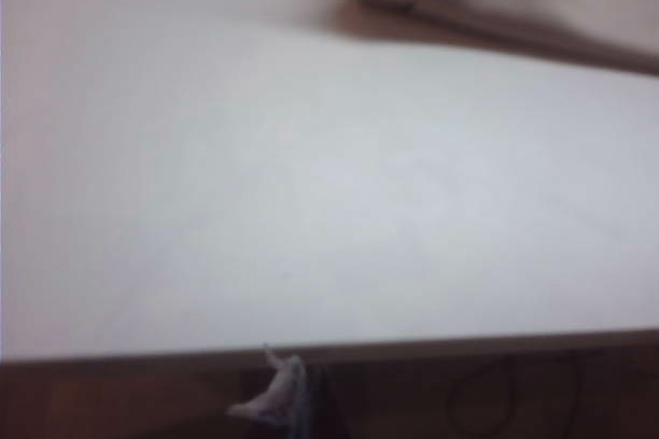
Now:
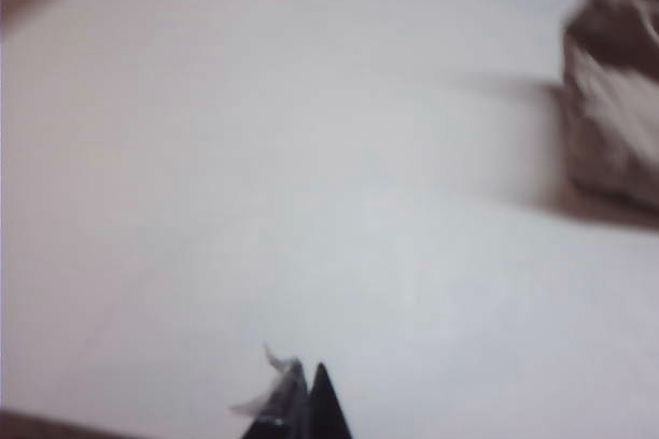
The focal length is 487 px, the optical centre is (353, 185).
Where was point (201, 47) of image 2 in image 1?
out of view
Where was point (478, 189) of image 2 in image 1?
[251, 14]
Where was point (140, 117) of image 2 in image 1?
out of view
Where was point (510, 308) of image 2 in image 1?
[282, 141]
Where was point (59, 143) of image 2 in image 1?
out of view
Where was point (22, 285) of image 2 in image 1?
out of view
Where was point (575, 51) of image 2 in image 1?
out of view
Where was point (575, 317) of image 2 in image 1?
[350, 141]
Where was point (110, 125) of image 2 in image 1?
out of view
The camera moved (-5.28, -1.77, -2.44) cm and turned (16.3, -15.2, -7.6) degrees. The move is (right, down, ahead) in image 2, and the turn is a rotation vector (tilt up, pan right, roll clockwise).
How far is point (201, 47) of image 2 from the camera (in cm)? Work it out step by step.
In image 1: out of view, so can't triangulate
Depth by eye ≈ 38.8 cm
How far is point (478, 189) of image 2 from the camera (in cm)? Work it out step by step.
In image 1: (251, 14)
Lens distortion: small
Corrected for the turn = (251, 14) rotated by (-16.3, 15.2, 7.6) degrees = (397, 158)
Disparity in x = 397 - 478 = -81 px
Pixels from centre = 397 - 353 = 44 px
Depth = (focal length · move right - pixels from centre · move ahead) / disparity = (487 · (-5.28) - 44 · (-2.44)) / (-81) = (-2571.36 - (-107.36)) / (-81) = -2464 / (-81) = 30.4 cm
